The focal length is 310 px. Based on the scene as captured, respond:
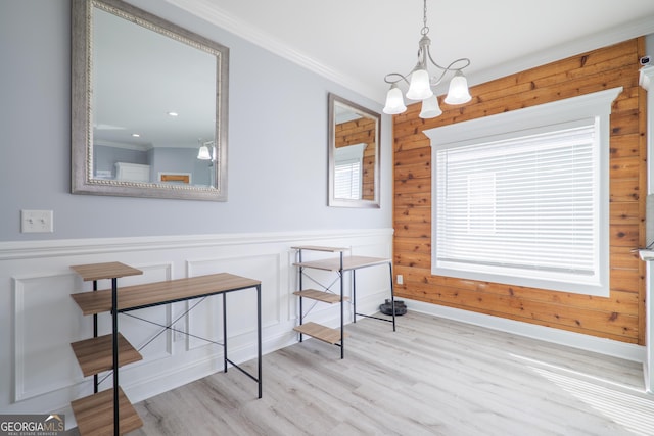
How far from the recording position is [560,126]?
9.35ft

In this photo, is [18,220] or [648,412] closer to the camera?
[18,220]

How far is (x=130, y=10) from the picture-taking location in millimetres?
1901

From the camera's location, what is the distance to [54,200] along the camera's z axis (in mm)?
1674

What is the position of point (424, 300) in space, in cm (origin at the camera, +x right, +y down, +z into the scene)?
(119, 101, 378)

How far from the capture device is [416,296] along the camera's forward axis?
152 inches

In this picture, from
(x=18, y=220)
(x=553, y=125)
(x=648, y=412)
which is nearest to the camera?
(x=18, y=220)

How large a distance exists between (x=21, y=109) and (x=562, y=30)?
3.78 m

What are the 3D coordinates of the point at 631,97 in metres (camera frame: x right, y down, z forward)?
(2.48, -0.98, 2.54)

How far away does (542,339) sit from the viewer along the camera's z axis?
9.69 ft

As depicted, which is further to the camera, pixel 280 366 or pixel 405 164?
pixel 405 164

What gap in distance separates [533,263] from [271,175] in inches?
104

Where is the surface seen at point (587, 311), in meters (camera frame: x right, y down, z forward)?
(2.29, 0.83, 2.74)

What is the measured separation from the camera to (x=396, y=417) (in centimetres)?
181

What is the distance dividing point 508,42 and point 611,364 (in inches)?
111

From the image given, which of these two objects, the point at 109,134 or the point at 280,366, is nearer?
the point at 109,134

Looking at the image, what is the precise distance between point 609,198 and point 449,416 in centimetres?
225

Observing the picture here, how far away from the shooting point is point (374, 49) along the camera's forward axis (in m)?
2.88

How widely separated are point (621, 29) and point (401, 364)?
3.25 m

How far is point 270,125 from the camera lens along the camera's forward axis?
268 cm

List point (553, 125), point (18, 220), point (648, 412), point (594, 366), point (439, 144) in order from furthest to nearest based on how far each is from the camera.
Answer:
point (439, 144) > point (553, 125) > point (594, 366) > point (648, 412) > point (18, 220)

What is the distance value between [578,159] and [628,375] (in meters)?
1.75

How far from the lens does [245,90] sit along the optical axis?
2.50 metres
